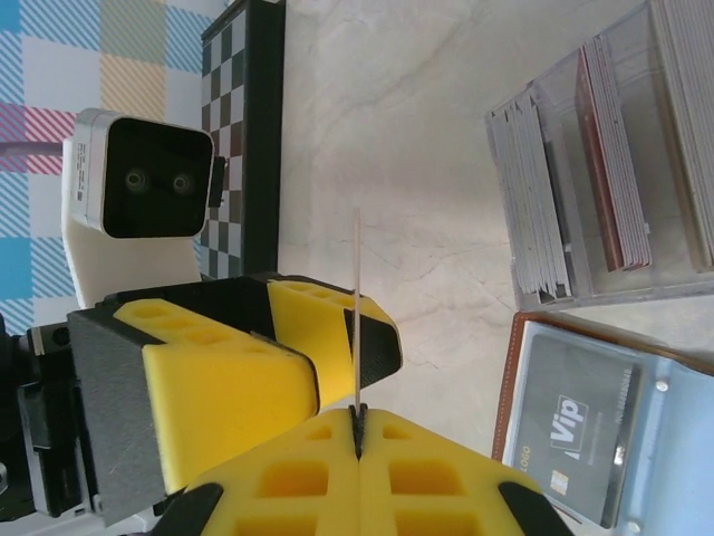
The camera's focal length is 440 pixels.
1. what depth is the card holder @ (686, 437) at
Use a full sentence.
The card holder @ (686, 437) appears at a camera distance of 18.6cm.
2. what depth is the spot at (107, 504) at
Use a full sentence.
The spot at (107, 504) appears at a camera distance of 11.8cm.
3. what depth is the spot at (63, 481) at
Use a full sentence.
The spot at (63, 481) appears at a camera distance of 14.0cm.
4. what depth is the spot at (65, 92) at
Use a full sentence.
The spot at (65, 92) appears at a camera distance of 59.1cm.
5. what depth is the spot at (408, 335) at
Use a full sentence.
The spot at (408, 335) appears at a camera distance of 34.6cm.
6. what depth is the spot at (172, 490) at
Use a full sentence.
The spot at (172, 490) appears at a camera distance of 10.0cm.
